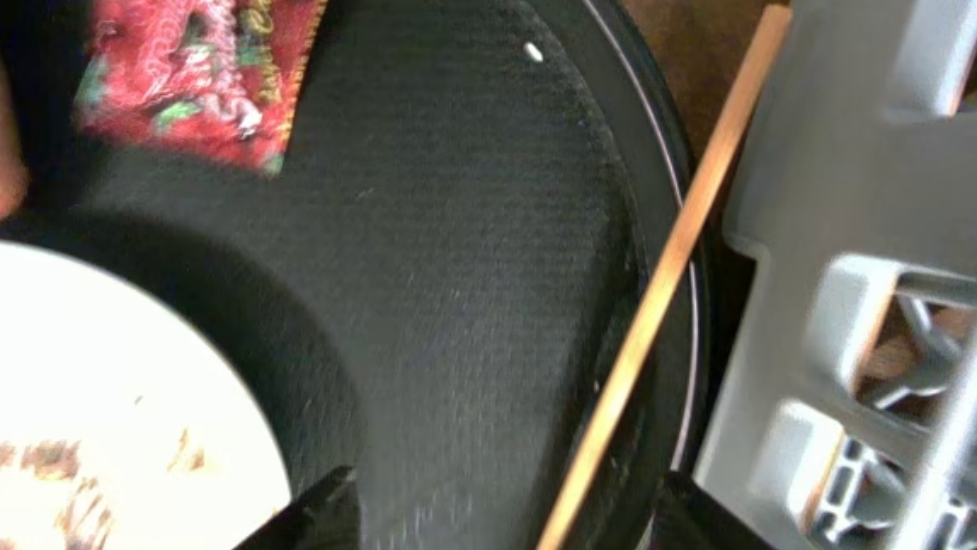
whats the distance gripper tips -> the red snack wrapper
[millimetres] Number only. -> 144
